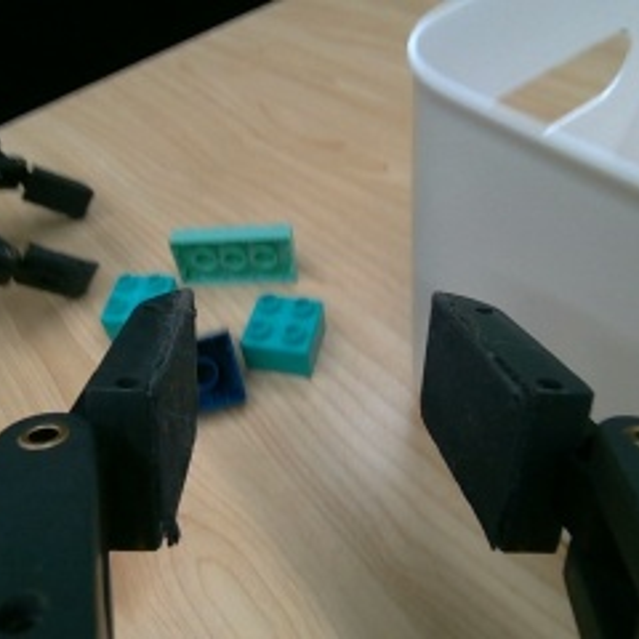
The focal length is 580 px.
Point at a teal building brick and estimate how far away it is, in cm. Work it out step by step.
Pixel: (283, 334)
Opposite edges: (245, 327), (321, 339)
Size in pixels = √((321 − 245)² + (339 − 327)²) = 77 px
True size ≈ 3.5 cm
Depth = focal length × true size / size in pixels = 580 × 3.5 / 77 = 26.4 cm
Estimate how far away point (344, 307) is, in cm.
29.1
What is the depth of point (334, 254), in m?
0.318
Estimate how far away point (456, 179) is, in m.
0.141
